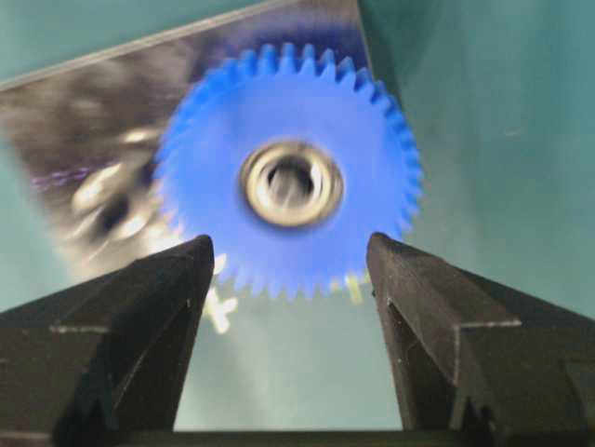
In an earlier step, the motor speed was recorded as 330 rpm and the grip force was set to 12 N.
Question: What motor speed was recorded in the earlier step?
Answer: 330 rpm

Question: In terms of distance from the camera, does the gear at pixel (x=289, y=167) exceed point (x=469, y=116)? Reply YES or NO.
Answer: NO

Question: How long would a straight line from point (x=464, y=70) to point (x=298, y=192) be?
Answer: 9.4 cm

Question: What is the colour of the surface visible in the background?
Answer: The surface is a muted green or teal colour.

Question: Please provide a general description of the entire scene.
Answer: A blue toothed wheel with a light-coloured ring around its central hole is seen between two dark gripper fingers. Behind it lies a grey, shiny, plate-like object with a blurred metallic part on it. All of these appear against a greenish surface.

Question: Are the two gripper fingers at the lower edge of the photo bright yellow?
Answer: No, the two gripper fingers are dark, close to black.

